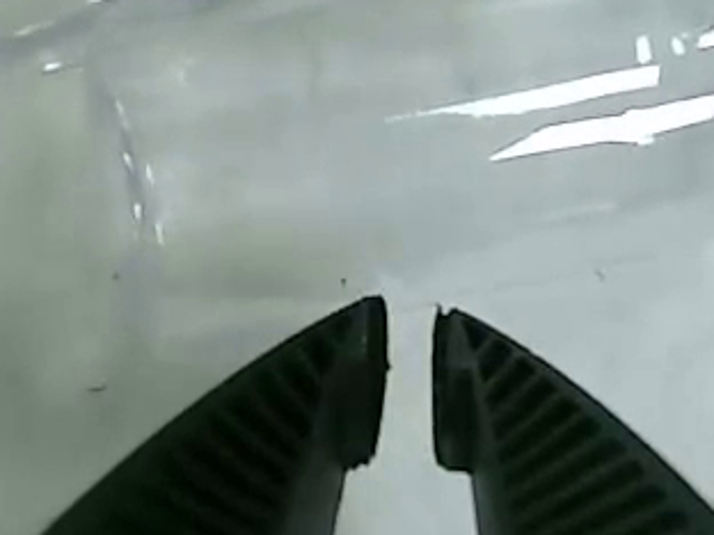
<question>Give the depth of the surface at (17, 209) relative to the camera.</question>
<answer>6.2 in</answer>
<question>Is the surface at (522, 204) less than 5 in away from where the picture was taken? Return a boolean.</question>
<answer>false</answer>
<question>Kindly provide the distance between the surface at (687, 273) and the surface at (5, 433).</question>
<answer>4.2 in</answer>
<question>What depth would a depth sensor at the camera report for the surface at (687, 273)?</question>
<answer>6.5 in</answer>
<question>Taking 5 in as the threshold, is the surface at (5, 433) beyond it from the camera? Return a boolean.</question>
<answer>true</answer>
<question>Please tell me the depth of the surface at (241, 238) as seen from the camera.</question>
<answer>6.3 in</answer>
